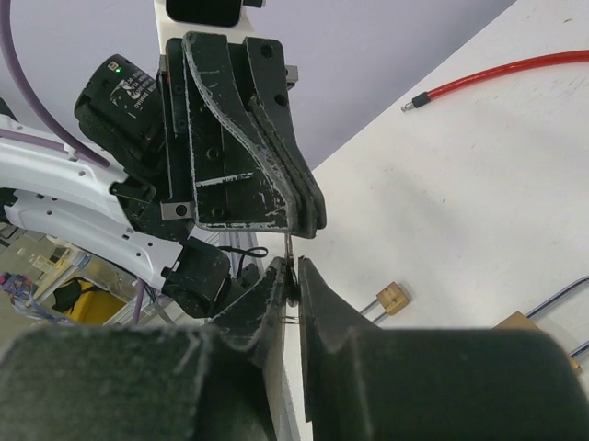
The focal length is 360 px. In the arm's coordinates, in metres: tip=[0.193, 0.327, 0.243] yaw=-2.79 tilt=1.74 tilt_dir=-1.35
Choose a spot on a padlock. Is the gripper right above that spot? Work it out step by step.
Padlock: at (516, 321)
Spot straight below the gripper: (486, 437)
Gap right in the picture: about 0.058 m
Gap up in the picture: about 0.069 m
Picture right, in the arm's axes = (cos(yaw), sin(yaw)) = (cos(-2.79), sin(-2.79)) = (-0.939, -0.344)
Picture up, in the arm's axes = (-sin(yaw), cos(yaw)) = (0.344, -0.939)
Move = gap right * picture right + gap up * picture up = 0.058 * (-0.939, -0.344) + 0.069 * (0.344, -0.939) = (-0.031, -0.085) m
Goal = tip + move = (0.193, 0.327) + (-0.031, -0.085) = (0.162, 0.242) m
Distance to move = sqrt((-0.031)^2 + (-0.085)^2) = 0.090 m
Lined up (within 0.02 m)? 0.090 >= 0.02, so no
